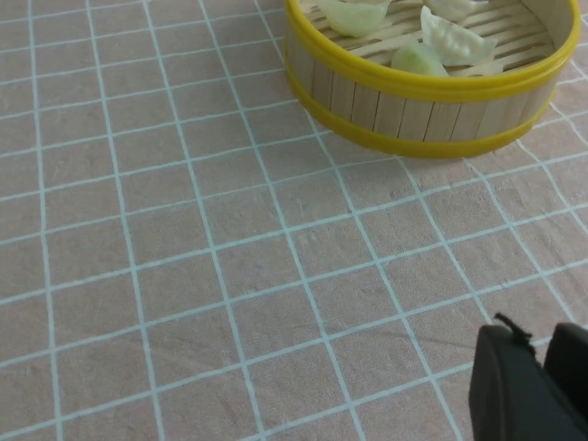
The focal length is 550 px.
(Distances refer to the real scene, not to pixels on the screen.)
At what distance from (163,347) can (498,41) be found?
1.100 ft

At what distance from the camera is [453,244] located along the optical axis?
352mm

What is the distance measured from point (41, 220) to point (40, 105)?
109mm

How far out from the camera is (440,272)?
33.9 cm

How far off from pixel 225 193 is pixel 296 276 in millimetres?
79

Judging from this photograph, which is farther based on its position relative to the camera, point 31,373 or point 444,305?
point 444,305

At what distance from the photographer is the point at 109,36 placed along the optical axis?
18.44 inches

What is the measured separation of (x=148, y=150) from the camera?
39.4 cm

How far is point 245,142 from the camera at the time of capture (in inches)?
15.78

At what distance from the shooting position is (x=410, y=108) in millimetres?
362

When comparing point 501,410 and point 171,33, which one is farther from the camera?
point 171,33

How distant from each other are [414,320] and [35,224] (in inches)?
9.49

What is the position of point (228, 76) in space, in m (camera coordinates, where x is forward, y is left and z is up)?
(0.443, 0.051, 0.114)

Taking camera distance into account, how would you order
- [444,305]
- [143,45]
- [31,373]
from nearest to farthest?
[31,373]
[444,305]
[143,45]

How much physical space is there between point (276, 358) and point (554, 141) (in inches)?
10.47

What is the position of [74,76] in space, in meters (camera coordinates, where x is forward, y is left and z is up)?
(0.438, 0.169, 0.111)

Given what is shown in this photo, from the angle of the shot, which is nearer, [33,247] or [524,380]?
[524,380]

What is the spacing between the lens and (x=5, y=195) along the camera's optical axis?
368 millimetres

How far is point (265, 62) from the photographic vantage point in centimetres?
45.4

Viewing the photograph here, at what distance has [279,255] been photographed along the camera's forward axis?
345 millimetres

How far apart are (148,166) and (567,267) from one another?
0.283 meters

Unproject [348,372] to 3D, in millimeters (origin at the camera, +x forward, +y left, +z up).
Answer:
(300, -30, -83)

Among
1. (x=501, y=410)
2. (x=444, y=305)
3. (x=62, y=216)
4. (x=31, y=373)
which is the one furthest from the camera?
(x=62, y=216)
